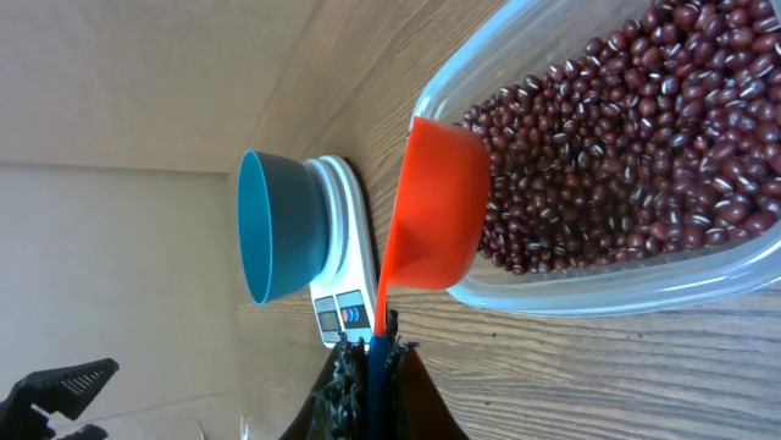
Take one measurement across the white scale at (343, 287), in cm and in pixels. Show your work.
Physical size ~ 19.2 cm
Edge pixels: (337, 156), (344, 331)
Size in pixels = sqrt((344 - 337)**2 + (331 - 156)**2) = 175 px
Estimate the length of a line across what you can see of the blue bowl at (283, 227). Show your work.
Physical size ~ 13.8 cm
Edge pixels: (279, 157), (285, 295)
Size in pixels = sqrt((285 - 279)**2 + (295 - 157)**2) = 138 px
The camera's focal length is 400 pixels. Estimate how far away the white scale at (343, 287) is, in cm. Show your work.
Depth = focal length * physical size / size in pixels = 400 * 19.2 / 175 = 43.9 cm
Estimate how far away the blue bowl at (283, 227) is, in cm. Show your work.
Depth = focal length * physical size / size in pixels = 400 * 13.8 / 138 = 40.0 cm
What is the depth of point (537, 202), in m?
0.186
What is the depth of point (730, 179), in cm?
13.1
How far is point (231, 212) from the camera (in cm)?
114.0
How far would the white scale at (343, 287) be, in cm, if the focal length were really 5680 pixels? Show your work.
Depth = focal length * physical size / size in pixels = 5680 * 19.2 / 175 = 623.2 cm
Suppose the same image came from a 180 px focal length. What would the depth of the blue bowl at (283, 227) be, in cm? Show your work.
Depth = focal length * physical size / size in pixels = 180 * 13.8 / 138 = 18.0 cm
